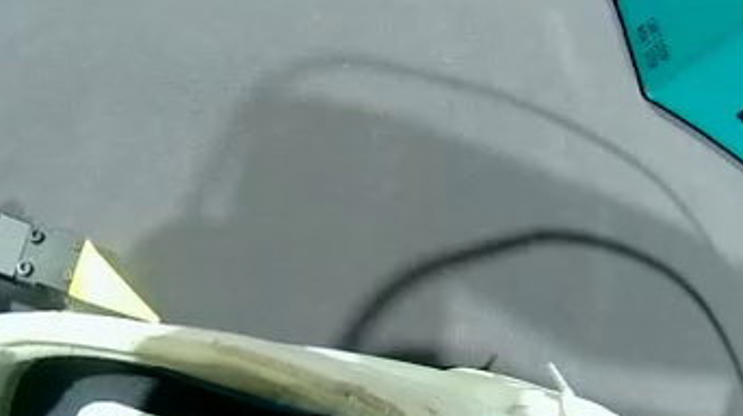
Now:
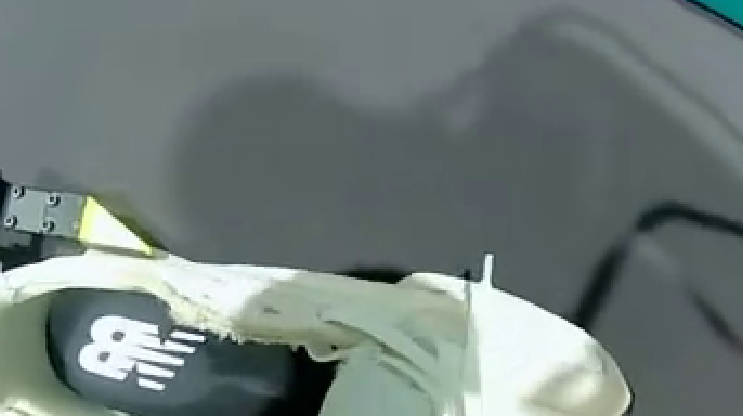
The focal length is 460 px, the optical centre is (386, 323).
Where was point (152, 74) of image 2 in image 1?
[155, 114]
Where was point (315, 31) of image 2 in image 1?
[341, 99]
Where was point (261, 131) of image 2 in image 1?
[282, 198]
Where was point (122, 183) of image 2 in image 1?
[114, 230]
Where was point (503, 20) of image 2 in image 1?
[516, 115]
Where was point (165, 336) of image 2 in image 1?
out of view
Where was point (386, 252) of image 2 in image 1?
[417, 344]
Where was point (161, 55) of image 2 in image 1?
[167, 94]
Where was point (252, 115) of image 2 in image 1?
[272, 180]
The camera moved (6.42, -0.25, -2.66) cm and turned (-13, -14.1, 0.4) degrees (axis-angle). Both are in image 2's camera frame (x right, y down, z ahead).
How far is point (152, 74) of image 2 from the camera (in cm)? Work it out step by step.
In image 1: (155, 114)
Lens distortion: too large to triangulate
Estimated depth ≈ 20.7 cm
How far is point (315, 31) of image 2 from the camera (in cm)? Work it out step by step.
In image 1: (341, 99)
Lens distortion: too large to triangulate
Estimated depth ≈ 21.0 cm
